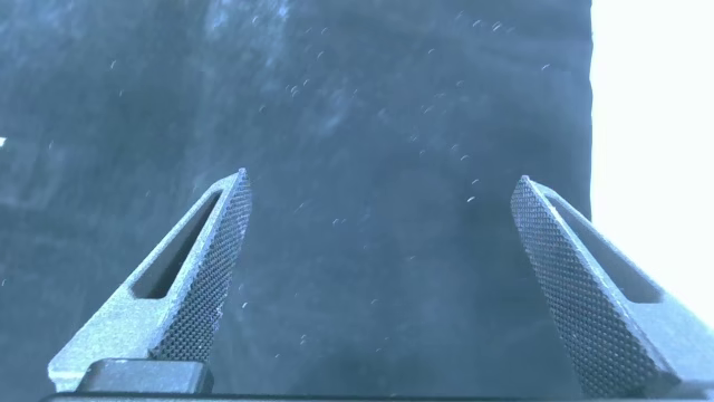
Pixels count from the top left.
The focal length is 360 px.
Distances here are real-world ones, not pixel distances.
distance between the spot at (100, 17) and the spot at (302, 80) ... 16.4 cm
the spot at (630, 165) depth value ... 34.2 cm
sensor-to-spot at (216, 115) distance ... 28.6 cm
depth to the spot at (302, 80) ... 30.3 cm
